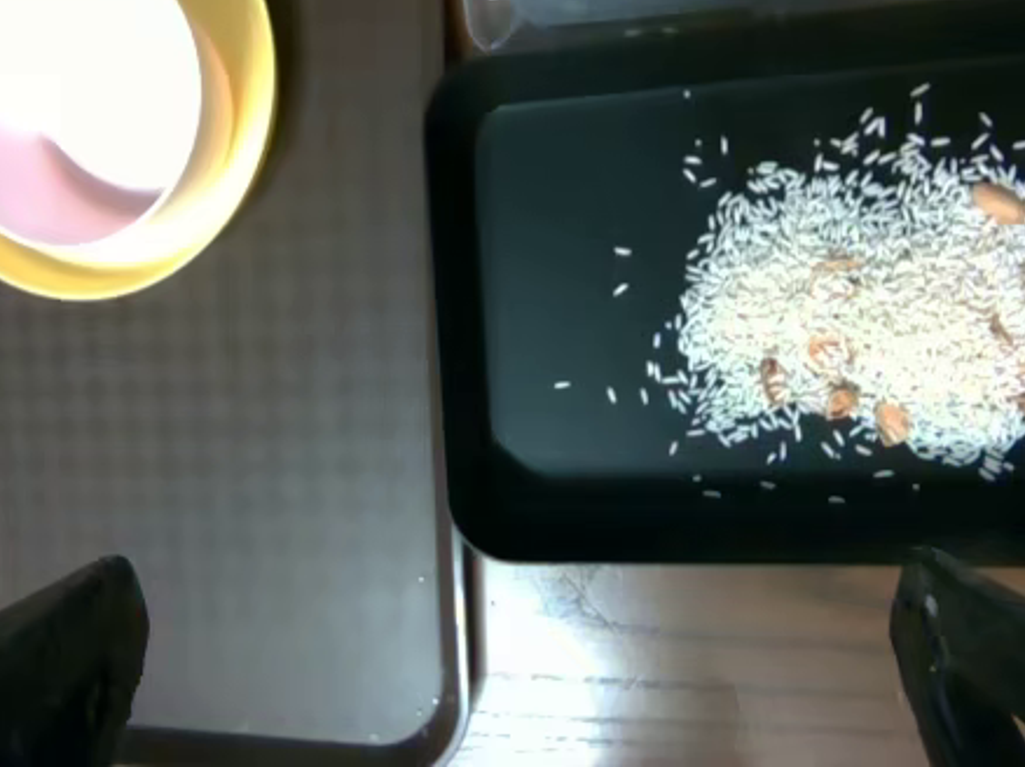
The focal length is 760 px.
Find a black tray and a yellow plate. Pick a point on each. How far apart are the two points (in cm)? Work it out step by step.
Black tray: at (565, 127), depth ≈ 30.4 cm
Yellow plate: at (66, 277), depth ≈ 33.5 cm
Offset across the image ≈ 22.6 cm
Depth offset = 33.5 − 30.4 = 3.1 cm
Distance = √(offset across the image² + depth offset²) = √(22.6² + 3.1²) = 22.8 cm
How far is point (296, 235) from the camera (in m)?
0.33
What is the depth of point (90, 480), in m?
0.36
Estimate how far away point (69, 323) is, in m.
0.35
